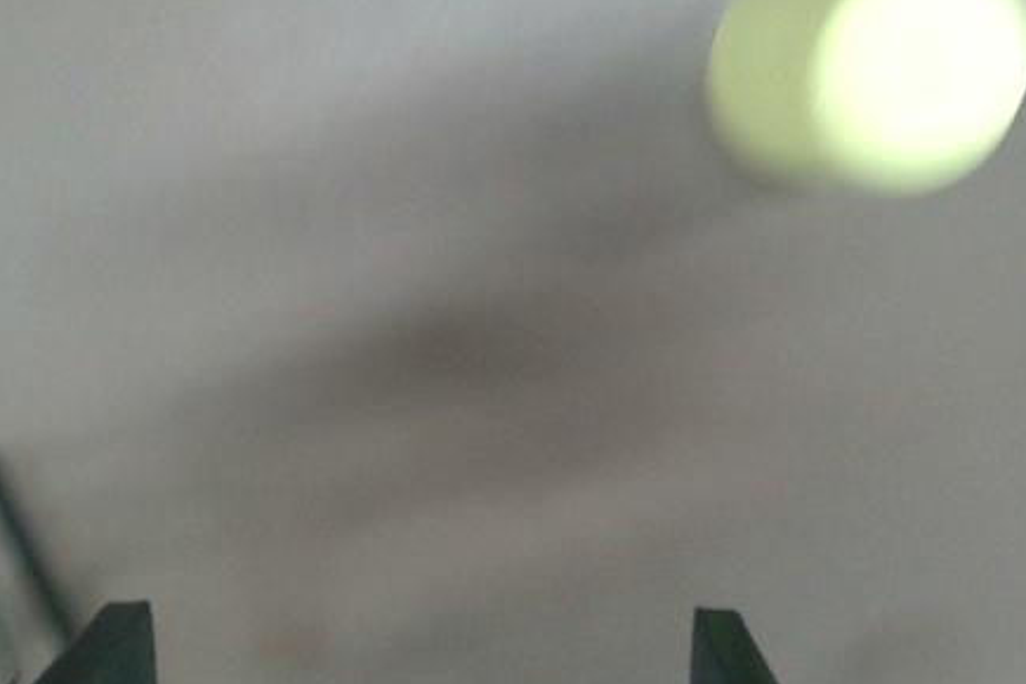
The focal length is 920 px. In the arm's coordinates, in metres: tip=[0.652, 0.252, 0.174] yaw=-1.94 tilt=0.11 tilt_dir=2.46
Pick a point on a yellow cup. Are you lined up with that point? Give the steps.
Yellow cup: pixel (878, 60)
Where the gripper would land: (473, 351)
Offset right in the picture ≈ 0.106 m
Offset up in the picture ≈ 0.100 m
Picture right, in the arm's axes = (cos(yaw), sin(yaw)) = (cos(-1.94), sin(-1.94)) = (-0.361, -0.933)
Picture up, in the arm's axes = (-sin(yaw), cos(yaw)) = (0.933, -0.361)
Move = offset right × picture right + offset up × picture up = 0.106 × (-0.361, -0.933) + 0.100 × (0.933, -0.361) = (0.055, -0.135) m
New position = tip + move = (0.652, 0.252) + (0.055, -0.135) = (0.707, 0.117) m
Distance to move = √(0.055² + (-0.135)²) = 0.146 m
Lined up (within 0.02 m)? 0.146 ≥ 0.02, so no
